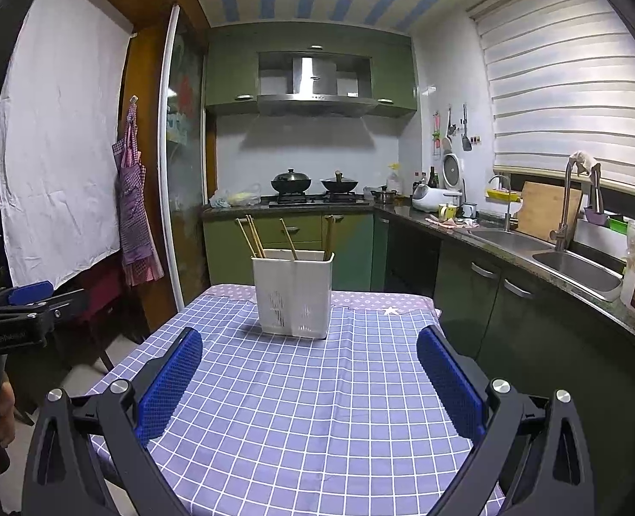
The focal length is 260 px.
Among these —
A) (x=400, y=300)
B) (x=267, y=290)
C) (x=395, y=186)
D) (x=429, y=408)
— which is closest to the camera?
(x=429, y=408)

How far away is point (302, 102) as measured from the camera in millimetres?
1791

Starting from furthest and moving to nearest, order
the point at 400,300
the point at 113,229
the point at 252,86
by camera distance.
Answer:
1. the point at 252,86
2. the point at 113,229
3. the point at 400,300

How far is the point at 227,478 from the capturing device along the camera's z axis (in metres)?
0.206

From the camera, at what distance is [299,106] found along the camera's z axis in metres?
1.865

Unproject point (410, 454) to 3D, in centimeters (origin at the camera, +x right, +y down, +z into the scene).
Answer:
(11.5, 23.5, 23.8)

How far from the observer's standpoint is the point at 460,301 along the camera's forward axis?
38.09 inches

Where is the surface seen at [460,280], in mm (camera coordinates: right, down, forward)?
(581, 91, 965)

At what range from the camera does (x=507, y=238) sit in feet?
3.089

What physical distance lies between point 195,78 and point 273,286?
1894 mm

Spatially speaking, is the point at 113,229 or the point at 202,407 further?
the point at 113,229

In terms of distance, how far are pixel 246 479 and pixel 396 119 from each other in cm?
273.6

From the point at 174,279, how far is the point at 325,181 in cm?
136.8

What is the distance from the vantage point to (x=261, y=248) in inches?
19.21

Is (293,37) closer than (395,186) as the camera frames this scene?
Yes

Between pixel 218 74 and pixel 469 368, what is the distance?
227.1cm

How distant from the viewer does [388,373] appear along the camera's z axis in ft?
1.278

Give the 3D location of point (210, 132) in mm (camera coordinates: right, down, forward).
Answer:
(-903, -1068, 1940)

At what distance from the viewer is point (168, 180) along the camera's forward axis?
1243 millimetres

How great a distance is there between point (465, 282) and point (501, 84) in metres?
1.316

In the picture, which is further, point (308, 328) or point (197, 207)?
point (197, 207)

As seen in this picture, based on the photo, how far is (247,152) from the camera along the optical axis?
2.172 metres

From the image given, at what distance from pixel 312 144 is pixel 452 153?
1.209m
